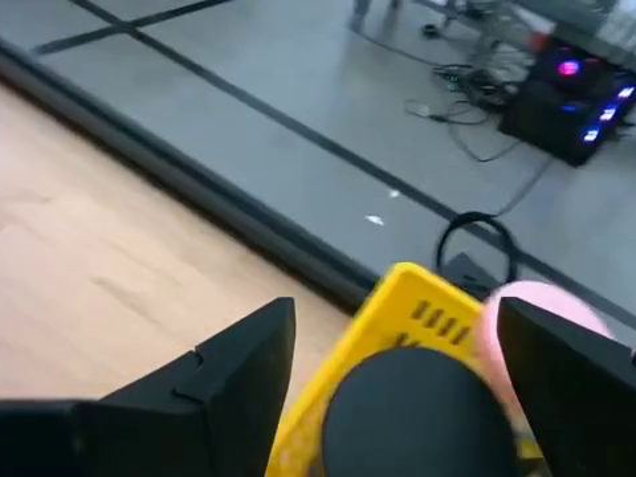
How far is the black disc located at (415, 423) displaced vertically from the end effector's aim, in the end effector frame (cm)? A rough figure will do. Tell me briefly.
=> Estimate: 2 centimetres down.
Depth estimate for the black disc located at (415, 423), please. Answer in cm. A rough figure will do. Tell me briefly.
=> About 10 centimetres.
